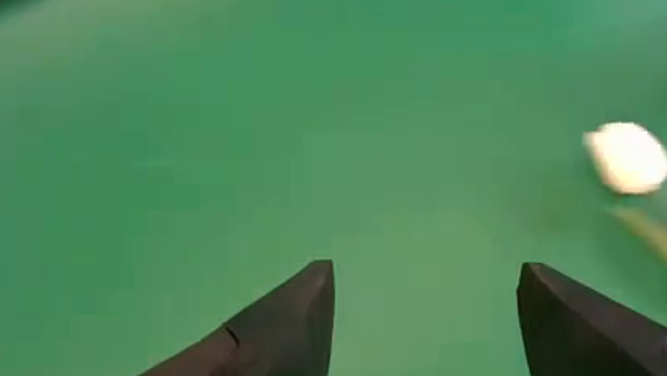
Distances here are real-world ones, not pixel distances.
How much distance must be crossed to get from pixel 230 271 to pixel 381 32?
0.20 metres

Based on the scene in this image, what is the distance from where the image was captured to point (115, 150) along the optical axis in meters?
0.35

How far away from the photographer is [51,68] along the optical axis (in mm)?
377

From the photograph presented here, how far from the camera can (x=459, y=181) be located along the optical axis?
0.34 m

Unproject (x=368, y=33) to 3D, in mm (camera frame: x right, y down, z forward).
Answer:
(26, -112, 388)

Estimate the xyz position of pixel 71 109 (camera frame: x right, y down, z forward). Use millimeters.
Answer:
(-174, -52, 364)

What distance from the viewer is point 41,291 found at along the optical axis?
12.39 inches

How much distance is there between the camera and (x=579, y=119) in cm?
35.5

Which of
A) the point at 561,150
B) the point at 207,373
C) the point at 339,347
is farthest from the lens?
the point at 561,150

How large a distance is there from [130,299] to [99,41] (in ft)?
0.62

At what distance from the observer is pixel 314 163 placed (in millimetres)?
345

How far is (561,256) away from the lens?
0.32 meters

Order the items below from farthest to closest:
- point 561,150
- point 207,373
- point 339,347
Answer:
point 561,150 → point 339,347 → point 207,373

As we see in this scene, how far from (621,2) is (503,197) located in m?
0.20

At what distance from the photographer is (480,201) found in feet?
1.09

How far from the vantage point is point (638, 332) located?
72 millimetres

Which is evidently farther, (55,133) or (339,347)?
(55,133)

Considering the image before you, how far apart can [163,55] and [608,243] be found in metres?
0.32

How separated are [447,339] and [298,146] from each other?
15.2 cm

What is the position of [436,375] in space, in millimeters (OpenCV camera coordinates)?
(57, 104, 290)

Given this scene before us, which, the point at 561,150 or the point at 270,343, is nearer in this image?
the point at 270,343

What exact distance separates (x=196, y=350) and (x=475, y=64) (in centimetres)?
34.5

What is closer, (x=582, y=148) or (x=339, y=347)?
(x=339, y=347)
